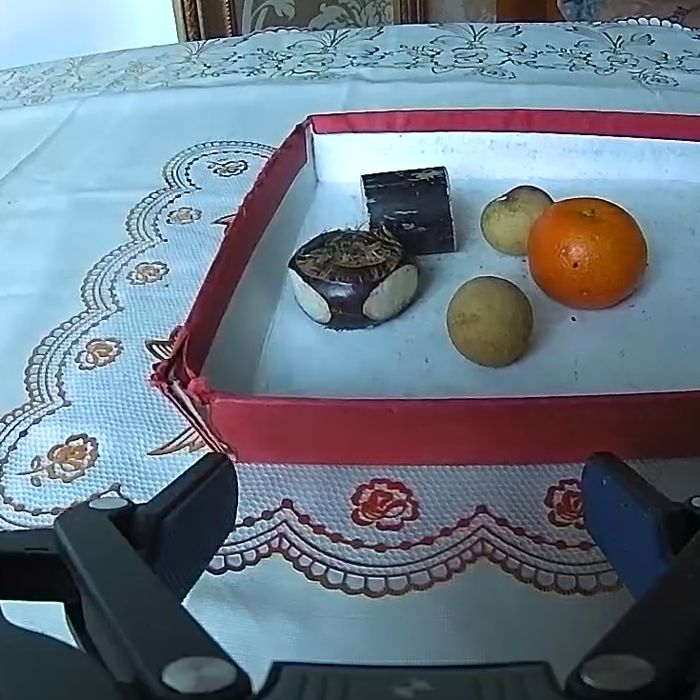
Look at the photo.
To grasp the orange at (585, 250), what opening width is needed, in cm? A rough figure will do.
around 4 centimetres
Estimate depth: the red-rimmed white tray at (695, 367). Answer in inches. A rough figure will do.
around 9 inches
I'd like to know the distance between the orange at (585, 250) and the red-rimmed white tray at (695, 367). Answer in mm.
around 55 millimetres
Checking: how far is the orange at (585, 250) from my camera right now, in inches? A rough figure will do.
around 9 inches
